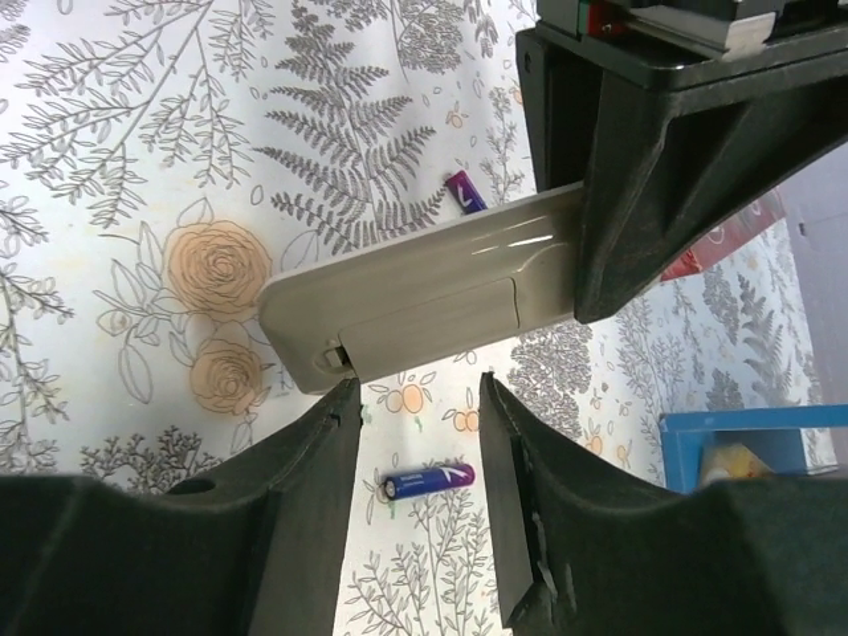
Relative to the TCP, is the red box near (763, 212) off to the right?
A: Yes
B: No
A
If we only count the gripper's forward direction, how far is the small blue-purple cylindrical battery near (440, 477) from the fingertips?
13 millimeters
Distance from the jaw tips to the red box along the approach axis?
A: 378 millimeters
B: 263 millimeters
B
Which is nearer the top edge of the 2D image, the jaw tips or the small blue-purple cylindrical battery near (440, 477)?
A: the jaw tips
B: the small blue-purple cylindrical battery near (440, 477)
A
